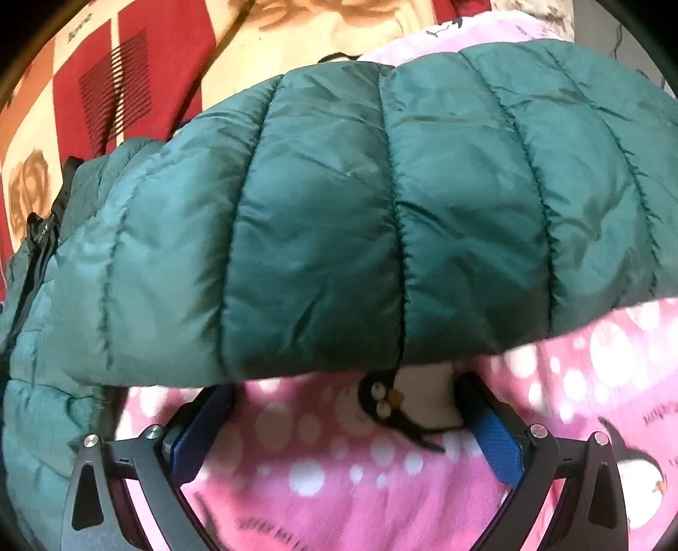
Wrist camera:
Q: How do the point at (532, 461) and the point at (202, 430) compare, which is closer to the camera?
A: the point at (532, 461)
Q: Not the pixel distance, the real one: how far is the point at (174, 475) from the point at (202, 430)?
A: 0.9 in
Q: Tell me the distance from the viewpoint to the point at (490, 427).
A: 2.9 in
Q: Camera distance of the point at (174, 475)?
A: 2.0 in
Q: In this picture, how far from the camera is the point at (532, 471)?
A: 1.8 in
